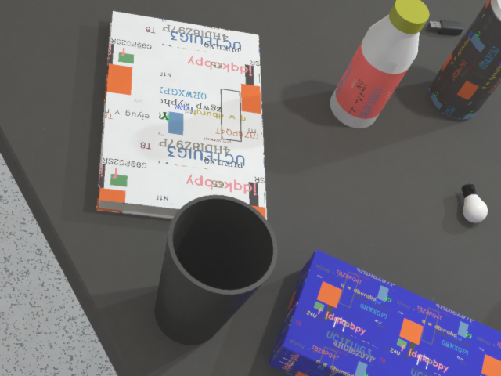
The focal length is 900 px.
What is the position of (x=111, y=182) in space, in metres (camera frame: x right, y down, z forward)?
(-0.110, -0.004, 0.714)

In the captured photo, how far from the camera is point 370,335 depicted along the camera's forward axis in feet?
2.23

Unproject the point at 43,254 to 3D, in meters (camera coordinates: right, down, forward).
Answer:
(-0.321, 0.104, 1.401)

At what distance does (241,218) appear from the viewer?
2.064 feet

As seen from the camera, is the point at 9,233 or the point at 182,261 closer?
the point at 182,261

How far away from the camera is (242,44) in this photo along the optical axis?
830 mm

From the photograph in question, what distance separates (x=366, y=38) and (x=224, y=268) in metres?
0.24

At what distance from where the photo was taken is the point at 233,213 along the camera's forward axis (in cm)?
62.8

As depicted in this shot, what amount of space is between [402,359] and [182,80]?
0.30m

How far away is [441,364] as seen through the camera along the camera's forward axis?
2.240 ft

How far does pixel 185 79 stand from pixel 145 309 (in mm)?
216

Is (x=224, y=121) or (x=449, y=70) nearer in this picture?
(x=224, y=121)

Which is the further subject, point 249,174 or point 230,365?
point 249,174

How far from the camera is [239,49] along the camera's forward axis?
2.708 feet

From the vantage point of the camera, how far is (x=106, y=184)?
0.71 m

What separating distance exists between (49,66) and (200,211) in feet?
0.79

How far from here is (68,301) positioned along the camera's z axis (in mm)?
1371
